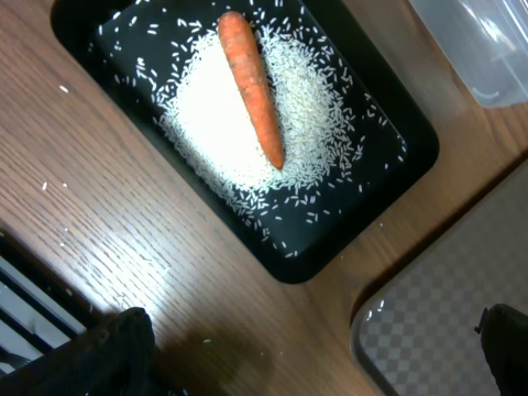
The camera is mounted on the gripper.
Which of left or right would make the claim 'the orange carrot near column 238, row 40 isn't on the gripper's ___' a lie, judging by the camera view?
Left.

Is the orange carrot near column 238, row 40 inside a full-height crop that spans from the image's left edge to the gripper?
Yes.

